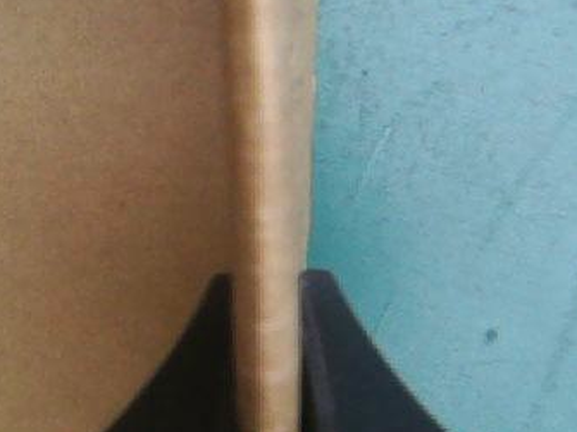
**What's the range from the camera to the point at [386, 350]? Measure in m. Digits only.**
0.264

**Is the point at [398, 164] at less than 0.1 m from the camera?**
no

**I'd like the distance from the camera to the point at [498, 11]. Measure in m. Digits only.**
0.252

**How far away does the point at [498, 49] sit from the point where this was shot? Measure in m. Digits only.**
0.254

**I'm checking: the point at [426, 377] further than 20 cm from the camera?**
yes

